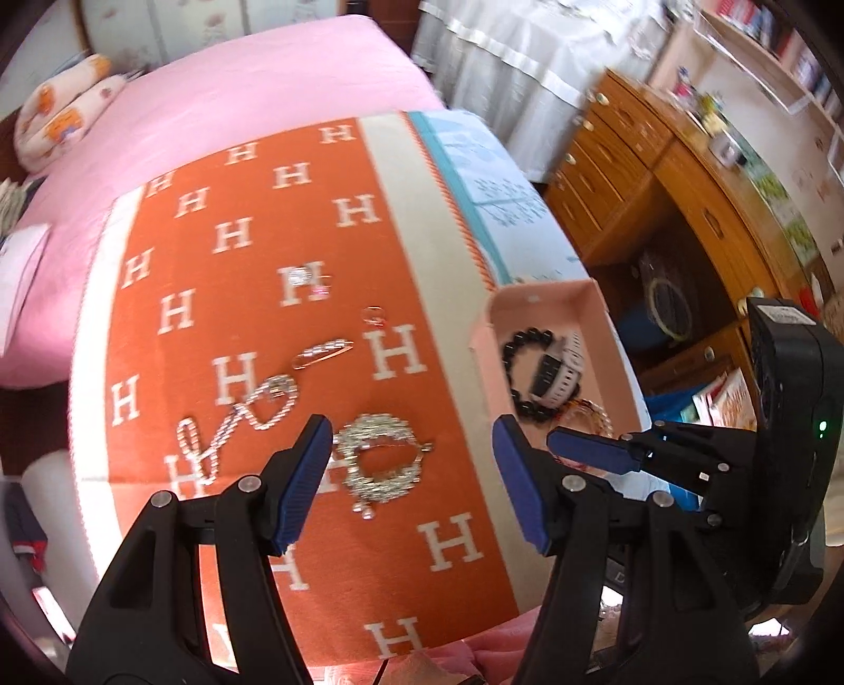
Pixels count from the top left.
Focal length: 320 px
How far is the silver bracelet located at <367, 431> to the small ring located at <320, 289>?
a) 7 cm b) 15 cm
b

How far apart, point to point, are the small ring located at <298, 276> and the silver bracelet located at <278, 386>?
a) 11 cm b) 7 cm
a

